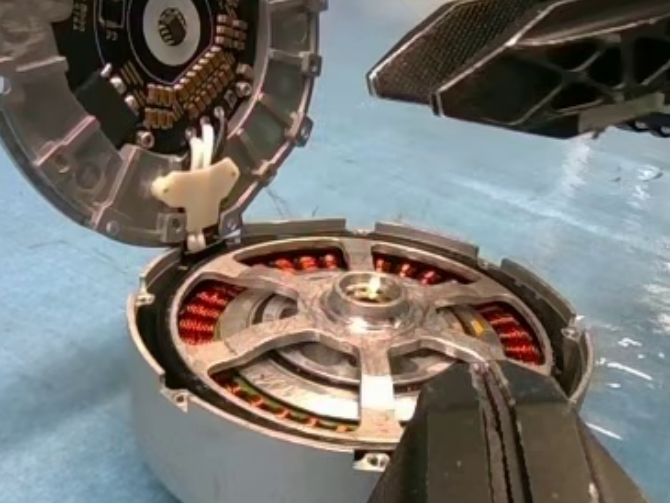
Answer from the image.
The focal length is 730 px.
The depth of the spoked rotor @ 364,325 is 14.5 cm.
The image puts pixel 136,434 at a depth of 13.4 cm.
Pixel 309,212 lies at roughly 27.3 cm from the camera.
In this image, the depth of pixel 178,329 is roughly 14.0 cm.
